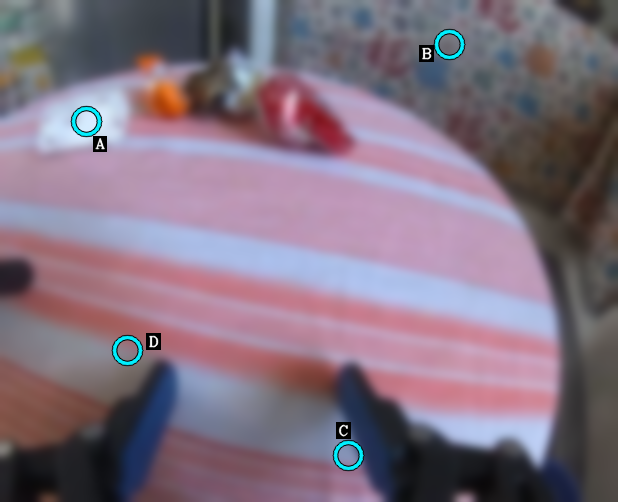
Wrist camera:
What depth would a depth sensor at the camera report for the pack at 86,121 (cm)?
I'd say 22.0 cm.
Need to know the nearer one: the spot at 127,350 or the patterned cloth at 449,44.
The spot at 127,350 is closest.
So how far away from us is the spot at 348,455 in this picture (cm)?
Approximately 10.9 cm.
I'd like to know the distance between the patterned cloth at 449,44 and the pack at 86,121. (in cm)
roughly 81.0 cm
